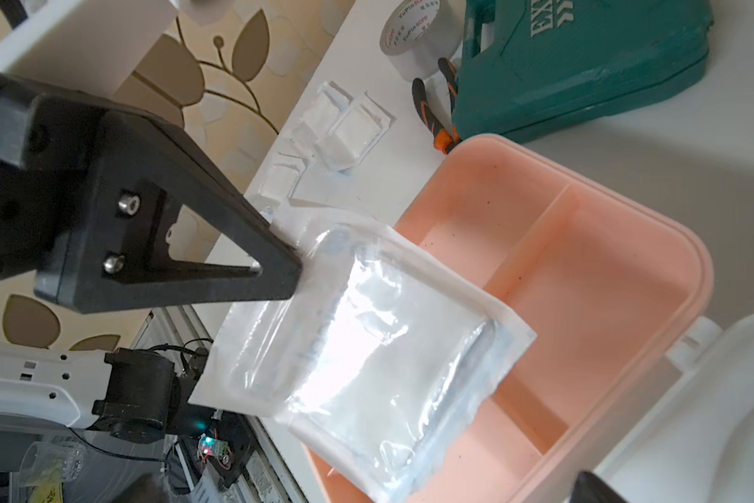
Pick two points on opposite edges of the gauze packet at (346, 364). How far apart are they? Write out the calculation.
Physical size ≈ 9.4 cm
Edge pixels: (297, 438), (423, 250)
Apparent size = √((423 - 297)² + (438 - 250)²) = 226 px
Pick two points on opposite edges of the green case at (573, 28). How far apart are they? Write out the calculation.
Physical size ≈ 21.4 cm
Edge pixels: (463, 28), (710, 28)
Apparent size = 710 - 463 = 247 px
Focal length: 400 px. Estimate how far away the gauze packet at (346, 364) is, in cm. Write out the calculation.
Distance = focal length × physical size / apparent size = 400 × 9.4 / 226 = 16.6 cm
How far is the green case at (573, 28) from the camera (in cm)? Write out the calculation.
Distance = focal length × physical size / apparent size = 400 × 21.4 / 247 = 34.7 cm
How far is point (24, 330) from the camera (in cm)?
64.6
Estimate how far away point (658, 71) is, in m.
0.30
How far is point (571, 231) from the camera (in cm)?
22.2
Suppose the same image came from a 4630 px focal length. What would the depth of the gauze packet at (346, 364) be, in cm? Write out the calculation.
Distance = focal length × physical size / apparent size = 4630 × 9.4 / 226 = 192.6 cm
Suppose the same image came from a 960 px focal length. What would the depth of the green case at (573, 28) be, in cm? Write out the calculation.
Distance = focal length × physical size / apparent size = 960 × 21.4 / 247 = 83.2 cm
